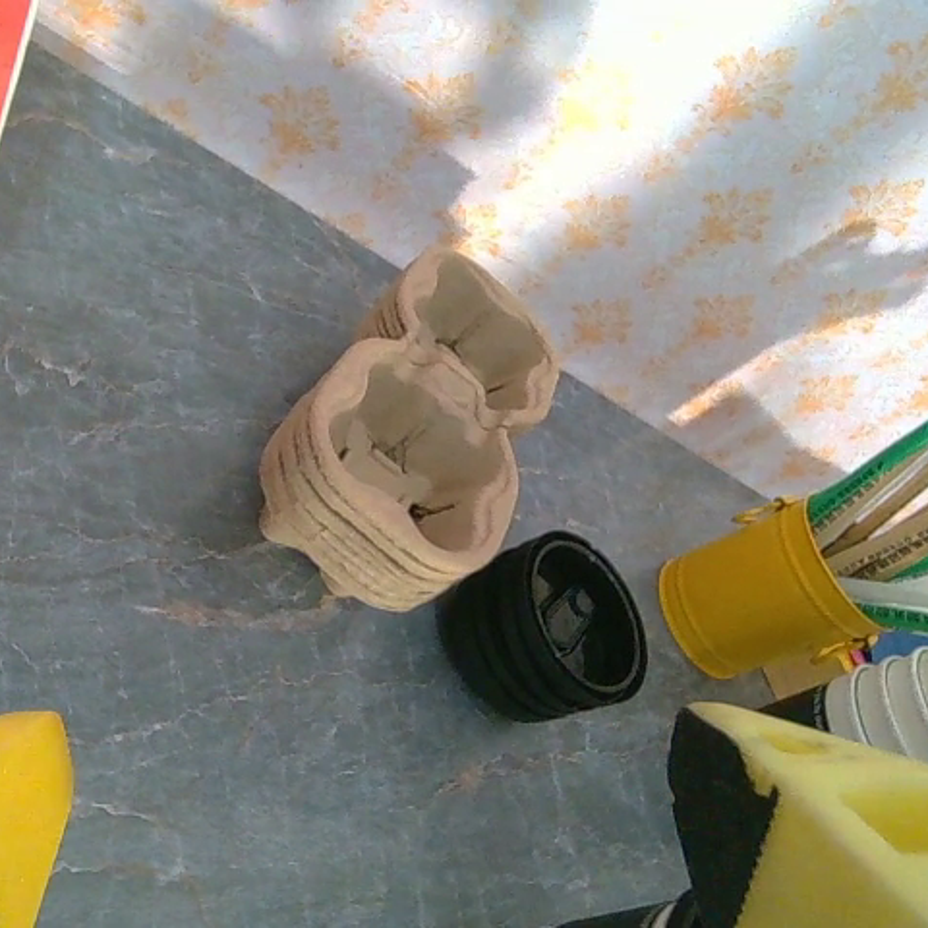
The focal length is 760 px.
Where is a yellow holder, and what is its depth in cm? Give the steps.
Position in the image: (754, 598)
Endpoints: (682, 648), (826, 565)
Apparent span = √((826 - 682)² + (648 - 565)²) = 166 px
Real span ≈ 11.3 cm
Depth = focal length · real span / apparent span = 760 · 11.3 / 166 = 51.7 cm
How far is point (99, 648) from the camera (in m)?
0.305
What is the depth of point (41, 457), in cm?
32.9
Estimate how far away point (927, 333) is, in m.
0.602
